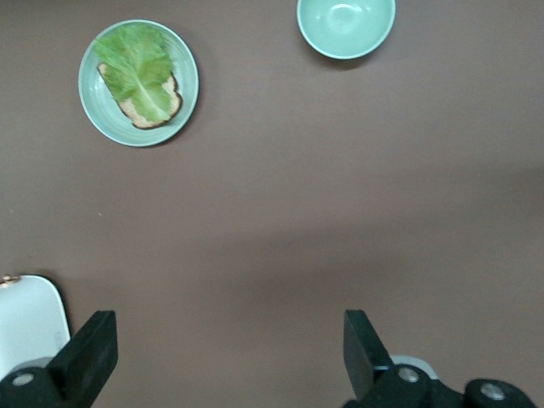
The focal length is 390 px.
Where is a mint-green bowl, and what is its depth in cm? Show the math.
Location: (346, 8)
Opposite edges: (296, 9), (394, 9)
Size in pixels = 394 - 296 = 98 px
Actual size ≈ 13.7 cm
Depth = focal length × actual size / size in pixels = 390 × 13.7 / 98 = 54.5 cm
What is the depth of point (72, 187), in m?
0.67
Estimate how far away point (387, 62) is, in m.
0.59
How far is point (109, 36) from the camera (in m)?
0.61
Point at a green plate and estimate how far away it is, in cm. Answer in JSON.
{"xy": [103, 111], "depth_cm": 63.5}
